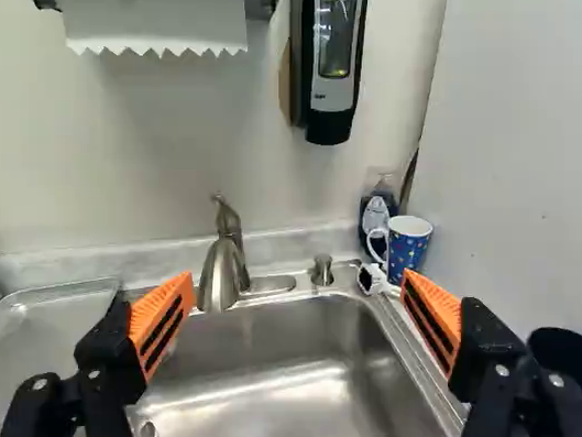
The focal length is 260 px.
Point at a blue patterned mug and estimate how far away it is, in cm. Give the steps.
Location: (406, 251)
Endpoints: (387, 222), (419, 265)
Size in the image = sqrt((419 - 387)**2 + (265 - 222)**2) = 54 px
True size ~ 11.2 cm
Depth = focal length * true size / size in the image = 260 * 11.2 / 54 = 53.9 cm
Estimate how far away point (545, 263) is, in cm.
34.1
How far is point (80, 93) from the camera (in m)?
0.459
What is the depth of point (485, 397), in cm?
9.3
